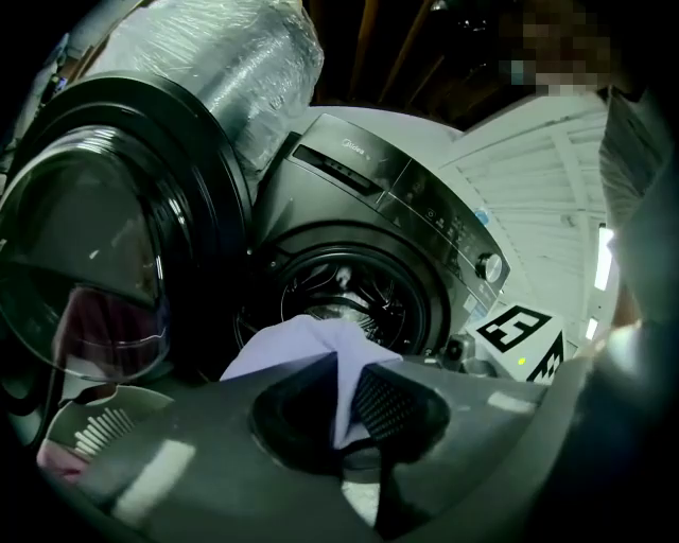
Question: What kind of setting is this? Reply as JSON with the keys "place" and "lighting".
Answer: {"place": "indoors", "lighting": "bright lights on a white ceiling"}

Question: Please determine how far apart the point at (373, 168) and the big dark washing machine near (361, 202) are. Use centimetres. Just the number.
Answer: 6.9

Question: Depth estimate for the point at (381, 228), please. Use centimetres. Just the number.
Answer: 27.0

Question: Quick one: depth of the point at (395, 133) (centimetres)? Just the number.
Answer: 118.7

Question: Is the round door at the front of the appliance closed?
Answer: No, the round door is swung open.

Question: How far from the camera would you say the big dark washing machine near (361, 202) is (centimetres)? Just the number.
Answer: 26.2

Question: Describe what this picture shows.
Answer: A wide, round-edged view shows a dark gripper holding a pale lavender cloth in front of an open front-loading washing machine, with something wrapped in clear plastic at the upper left and a black-and-white marker at the right.

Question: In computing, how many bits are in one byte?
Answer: Eight bits

